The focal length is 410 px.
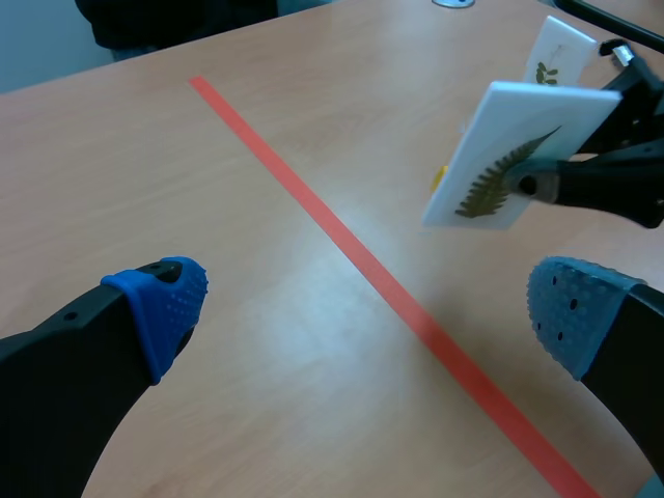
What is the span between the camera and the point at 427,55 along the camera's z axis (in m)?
0.51

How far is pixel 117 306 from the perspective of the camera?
0.08 m

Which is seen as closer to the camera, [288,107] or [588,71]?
[288,107]

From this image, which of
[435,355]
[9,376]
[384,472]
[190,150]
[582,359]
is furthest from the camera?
[190,150]

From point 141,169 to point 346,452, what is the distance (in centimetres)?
31.8

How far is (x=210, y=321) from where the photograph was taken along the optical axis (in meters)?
0.31

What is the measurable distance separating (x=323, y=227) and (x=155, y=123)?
0.23 m

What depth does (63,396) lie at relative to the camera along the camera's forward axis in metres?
0.07

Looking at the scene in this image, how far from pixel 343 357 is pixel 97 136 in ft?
1.14

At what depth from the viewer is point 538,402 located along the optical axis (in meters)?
0.28

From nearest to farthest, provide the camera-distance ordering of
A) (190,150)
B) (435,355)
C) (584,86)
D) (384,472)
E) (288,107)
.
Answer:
(384,472)
(435,355)
(190,150)
(288,107)
(584,86)

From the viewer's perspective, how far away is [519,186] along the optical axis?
218 mm

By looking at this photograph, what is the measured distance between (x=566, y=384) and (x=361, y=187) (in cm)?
23.2

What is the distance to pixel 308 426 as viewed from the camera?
10.42 inches

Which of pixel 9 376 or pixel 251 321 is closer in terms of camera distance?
pixel 9 376

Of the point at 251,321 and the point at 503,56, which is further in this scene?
the point at 503,56

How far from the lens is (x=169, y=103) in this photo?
453 mm

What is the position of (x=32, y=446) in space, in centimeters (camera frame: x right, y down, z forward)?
(-4.6, 2.9, 6.2)

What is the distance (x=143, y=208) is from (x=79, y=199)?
0.06 m

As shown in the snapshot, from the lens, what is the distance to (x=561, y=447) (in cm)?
26.0

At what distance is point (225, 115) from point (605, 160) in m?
0.37

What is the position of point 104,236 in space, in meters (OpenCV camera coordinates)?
(-0.199, -0.018, 0.349)

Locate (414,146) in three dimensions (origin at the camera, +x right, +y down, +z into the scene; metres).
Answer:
(0.081, -0.113, 0.419)
